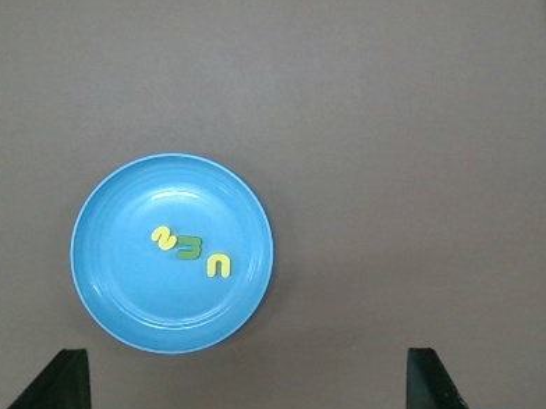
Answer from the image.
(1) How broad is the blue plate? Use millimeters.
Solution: 196
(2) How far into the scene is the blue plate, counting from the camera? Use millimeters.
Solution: 545
